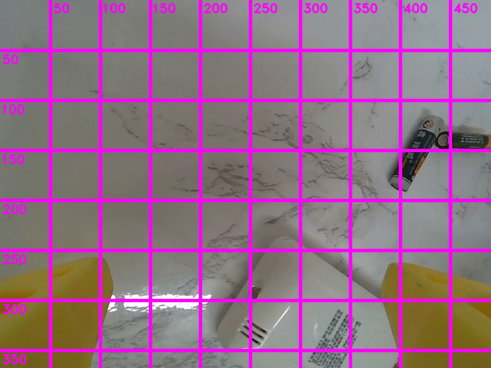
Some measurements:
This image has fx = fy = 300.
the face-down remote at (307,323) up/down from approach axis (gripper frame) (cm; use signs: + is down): 4.0
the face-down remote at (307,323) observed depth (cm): 12.5
